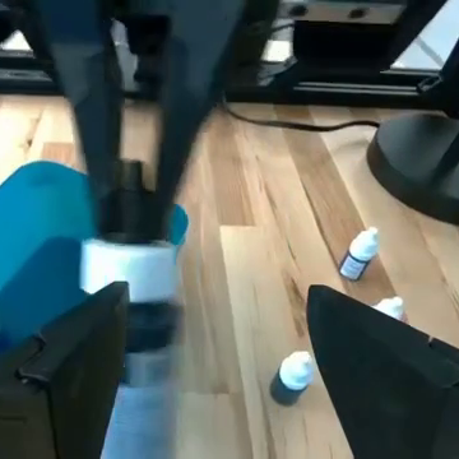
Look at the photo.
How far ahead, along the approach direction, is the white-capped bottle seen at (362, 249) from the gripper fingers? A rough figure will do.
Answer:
18 centimeters.
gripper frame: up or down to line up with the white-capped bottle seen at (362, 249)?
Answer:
Down.
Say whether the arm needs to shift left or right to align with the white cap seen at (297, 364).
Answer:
Right.
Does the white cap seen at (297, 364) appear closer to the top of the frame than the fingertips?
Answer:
No.
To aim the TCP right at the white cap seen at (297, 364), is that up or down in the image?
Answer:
Down.
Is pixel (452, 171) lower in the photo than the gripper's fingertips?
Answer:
No.
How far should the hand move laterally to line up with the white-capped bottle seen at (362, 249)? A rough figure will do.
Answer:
Right by 12 centimeters.
